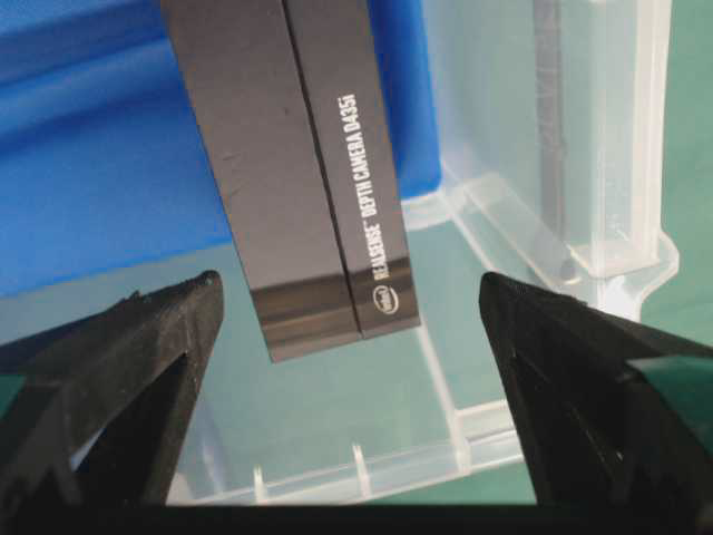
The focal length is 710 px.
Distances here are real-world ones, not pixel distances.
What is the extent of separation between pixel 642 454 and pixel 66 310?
30.7 cm

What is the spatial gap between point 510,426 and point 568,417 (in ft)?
0.271

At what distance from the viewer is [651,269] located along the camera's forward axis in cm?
18.8

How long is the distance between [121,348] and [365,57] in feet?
0.377

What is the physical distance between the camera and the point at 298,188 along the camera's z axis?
0.210 metres

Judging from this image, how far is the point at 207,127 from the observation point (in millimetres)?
197

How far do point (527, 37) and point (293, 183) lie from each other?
92mm

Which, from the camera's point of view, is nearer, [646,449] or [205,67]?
[646,449]

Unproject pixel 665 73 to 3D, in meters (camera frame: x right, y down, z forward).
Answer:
(0.077, -0.046, 0.170)

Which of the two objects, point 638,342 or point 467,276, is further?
point 467,276

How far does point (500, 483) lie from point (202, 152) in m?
0.299

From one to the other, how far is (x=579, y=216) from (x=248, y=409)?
0.400 ft

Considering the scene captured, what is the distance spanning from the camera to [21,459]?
88mm

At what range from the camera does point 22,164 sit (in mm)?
283

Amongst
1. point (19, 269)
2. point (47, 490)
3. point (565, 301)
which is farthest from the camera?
point (19, 269)

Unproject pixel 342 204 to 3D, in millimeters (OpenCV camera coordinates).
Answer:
(-1, -17, 214)

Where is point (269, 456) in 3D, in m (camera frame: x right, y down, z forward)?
(-0.023, 0.060, 0.218)

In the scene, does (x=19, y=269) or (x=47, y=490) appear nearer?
(x=47, y=490)

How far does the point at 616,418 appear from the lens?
0.321 feet

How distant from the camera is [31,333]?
13.65 inches

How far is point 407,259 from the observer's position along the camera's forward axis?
227 mm

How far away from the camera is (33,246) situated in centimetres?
29.8

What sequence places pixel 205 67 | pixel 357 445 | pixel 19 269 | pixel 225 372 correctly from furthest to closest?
pixel 19 269
pixel 225 372
pixel 357 445
pixel 205 67
